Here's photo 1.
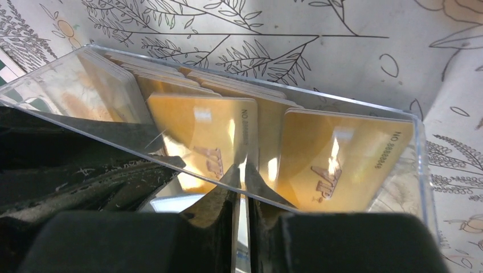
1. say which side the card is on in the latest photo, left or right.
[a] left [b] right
[b]
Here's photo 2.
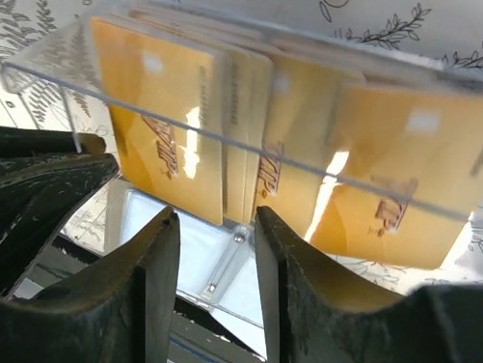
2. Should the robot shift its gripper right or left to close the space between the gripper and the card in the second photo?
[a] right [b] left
[b]
